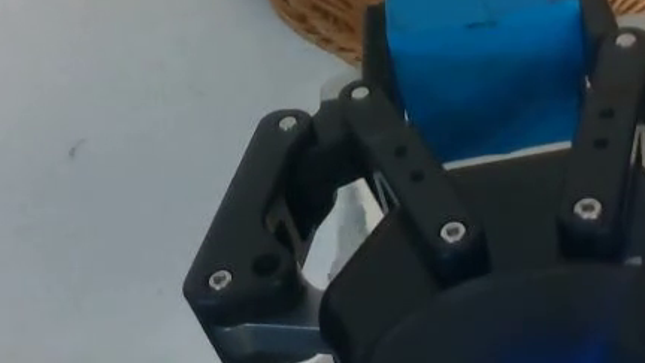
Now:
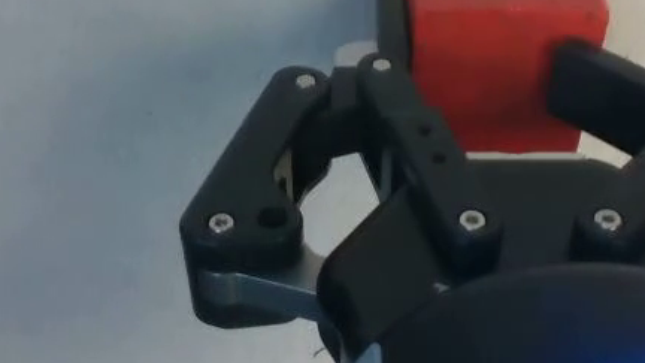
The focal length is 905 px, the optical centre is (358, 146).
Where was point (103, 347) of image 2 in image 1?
out of view
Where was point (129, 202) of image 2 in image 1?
out of view
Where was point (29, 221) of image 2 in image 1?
out of view
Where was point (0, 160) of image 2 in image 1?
out of view
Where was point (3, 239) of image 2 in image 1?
out of view
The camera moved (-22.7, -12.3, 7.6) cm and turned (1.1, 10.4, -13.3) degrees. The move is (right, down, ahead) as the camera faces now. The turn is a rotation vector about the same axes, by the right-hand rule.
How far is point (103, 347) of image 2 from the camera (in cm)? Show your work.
Same point in image 1: out of view, so can't triangulate
Depth by eye ≈ 38.5 cm
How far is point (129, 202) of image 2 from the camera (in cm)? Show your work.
Same point in image 1: out of view, so can't triangulate
Depth by eye ≈ 33.2 cm
